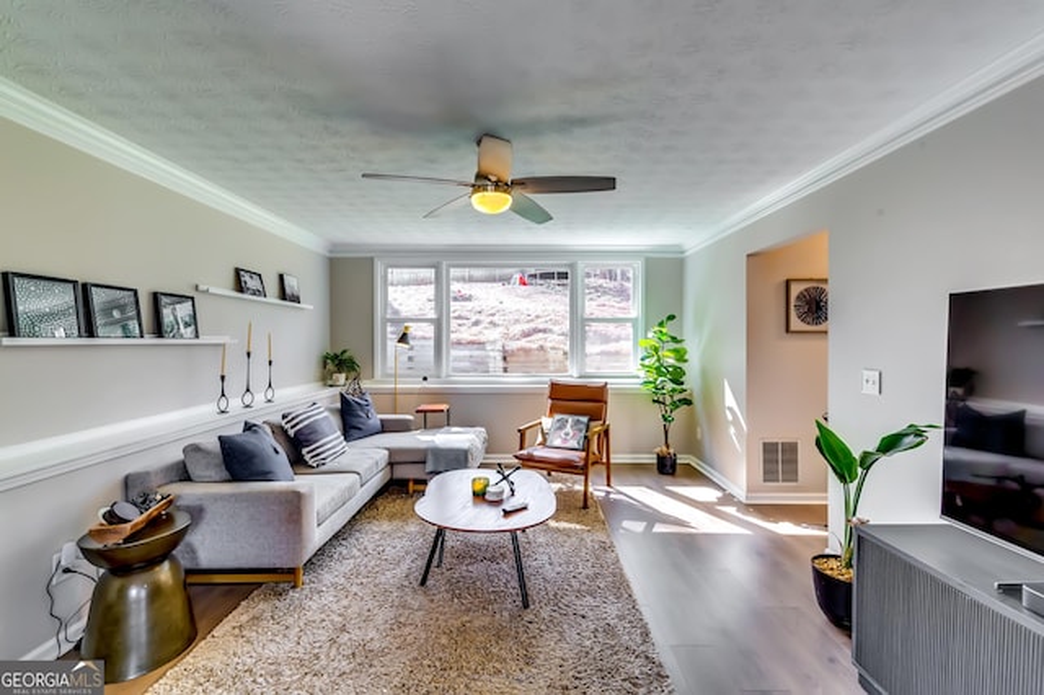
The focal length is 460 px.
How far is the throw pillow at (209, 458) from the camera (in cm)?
259.2
